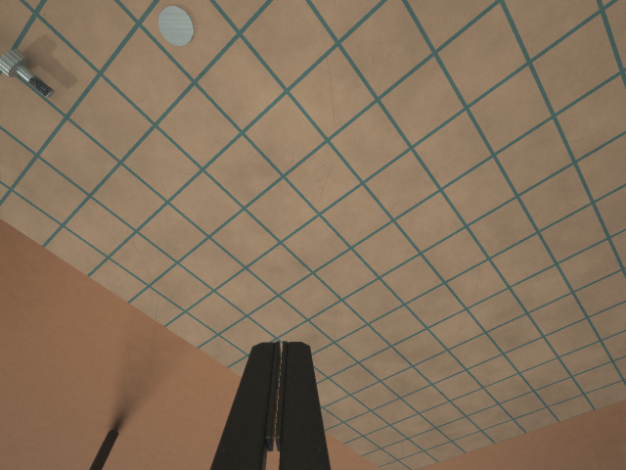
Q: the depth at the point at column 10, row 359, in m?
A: 1.609m
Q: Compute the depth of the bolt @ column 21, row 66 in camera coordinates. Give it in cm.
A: 24.6cm
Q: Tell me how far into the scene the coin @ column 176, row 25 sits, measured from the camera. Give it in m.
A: 0.239m
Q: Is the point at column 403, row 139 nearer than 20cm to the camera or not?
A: no
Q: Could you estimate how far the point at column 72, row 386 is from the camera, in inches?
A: 67.6in
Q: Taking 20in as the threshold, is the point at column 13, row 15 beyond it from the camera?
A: no
